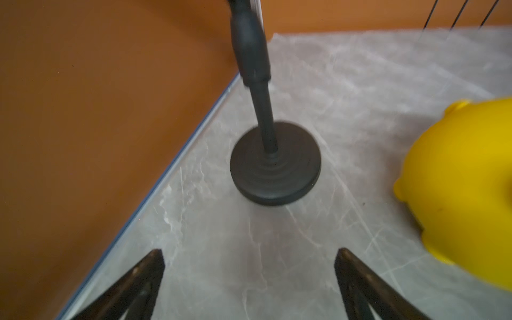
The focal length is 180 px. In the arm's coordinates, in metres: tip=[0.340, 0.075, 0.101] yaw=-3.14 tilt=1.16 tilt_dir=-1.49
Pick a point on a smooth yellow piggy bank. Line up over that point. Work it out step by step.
Smooth yellow piggy bank: at (454, 182)
Where the gripper would land: (269, 280)
Error right in the picture ≈ 0.119 m
Error up in the picture ≈ 0.034 m
Picture right, in the arm's axes = (cos(yaw), sin(yaw)) = (cos(-3.14), sin(-3.14)) = (-1.000, -0.002)
Picture up, in the arm's axes = (-sin(yaw), cos(yaw)) = (0.002, -1.000)
Move = error right · picture right + error up · picture up = 0.119 · (-1.000, -0.002) + 0.034 · (0.002, -1.000) = (-0.119, -0.034) m
Target = tip + move = (0.340, 0.075) + (-0.119, -0.034) = (0.221, 0.041) m
Distance to move = √((-0.119)² + (-0.034)²) = 0.124 m
Lined up to begin with (within 0.02 m)? 0.124 ≥ 0.02, so no
